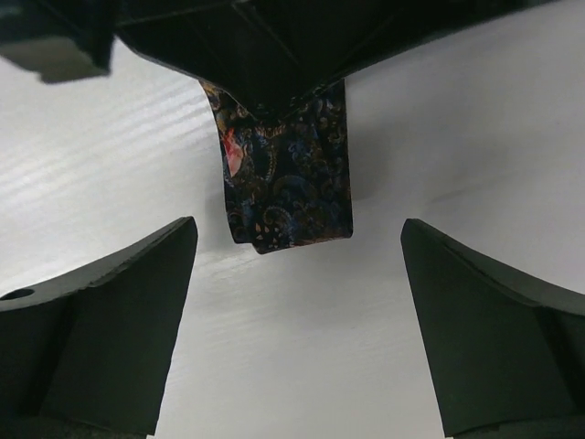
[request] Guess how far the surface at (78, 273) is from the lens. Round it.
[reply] approximately 10 centimeters
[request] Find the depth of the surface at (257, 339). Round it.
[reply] approximately 18 centimeters
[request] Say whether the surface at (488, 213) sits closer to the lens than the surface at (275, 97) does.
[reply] no
